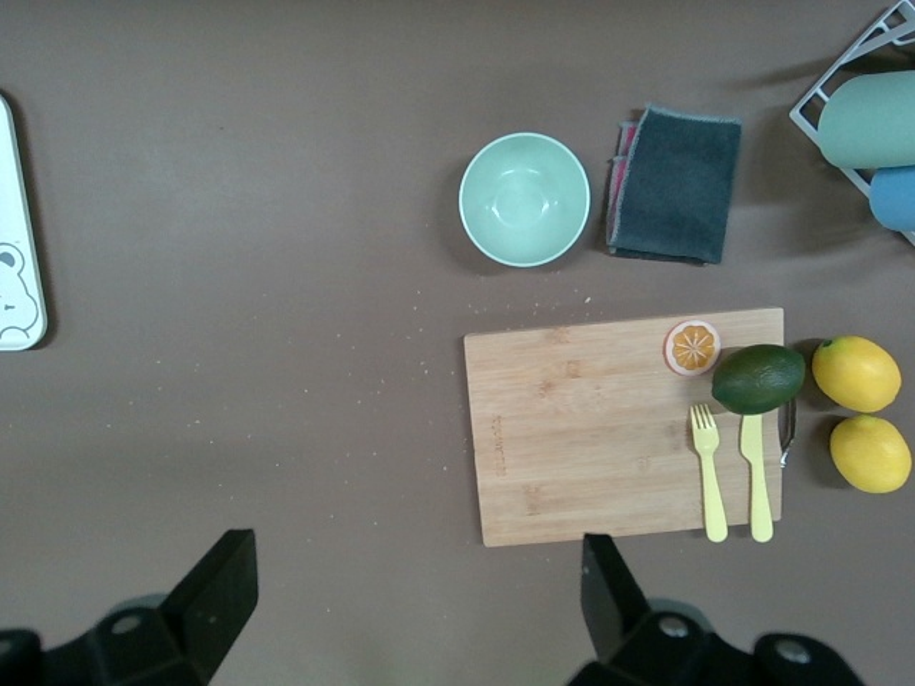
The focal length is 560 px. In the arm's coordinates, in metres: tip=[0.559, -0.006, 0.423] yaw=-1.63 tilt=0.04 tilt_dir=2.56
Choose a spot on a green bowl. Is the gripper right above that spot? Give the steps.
Green bowl: pixel (525, 193)
Where the gripper would land: (454, 341)
Error right in the picture ≈ 0.072 m
Error up in the picture ≈ 0.149 m
Picture right, in the arm's axes = (cos(yaw), sin(yaw)) = (cos(-1.63), sin(-1.63)) = (-0.059, -0.998)
Picture up, in the arm's axes = (-sin(yaw), cos(yaw)) = (0.998, -0.059)
Move = error right * picture right + error up * picture up = 0.072 * (-0.059, -0.998) + 0.149 * (0.998, -0.059) = (0.144, -0.081) m
Goal = tip + move = (0.559, -0.006) + (0.144, -0.081) = (0.703, -0.087) m
Distance to move = sqrt(0.144^2 + (-0.081)^2) = 0.165 m
Lined up (within 0.02 m)? 0.165 >= 0.02, so no
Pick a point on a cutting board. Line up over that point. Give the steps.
Cutting board: pixel (582, 439)
Where the gripper would land: (454, 341)
Error right in the picture ≈ 0.133 m
Error up in the picture ≈ -0.105 m
Picture right, in the arm's axes = (cos(yaw), sin(yaw)) = (cos(-1.63), sin(-1.63)) = (-0.059, -0.998)
Picture up, in the arm's axes = (-sin(yaw), cos(yaw)) = (0.998, -0.059)
Move = error right * picture right + error up * picture up = 0.133 * (-0.059, -0.998) + (-0.105) * (0.998, -0.059) = (-0.113, -0.127) m
Goal = tip + move = (0.559, -0.006) + (-0.113, -0.127) = (0.446, -0.133) m
Distance to move = sqrt((-0.113)^2 + (-0.127)^2) = 0.170 m
Lined up before the move (within 0.02 m)? 0.170 >= 0.02, so no
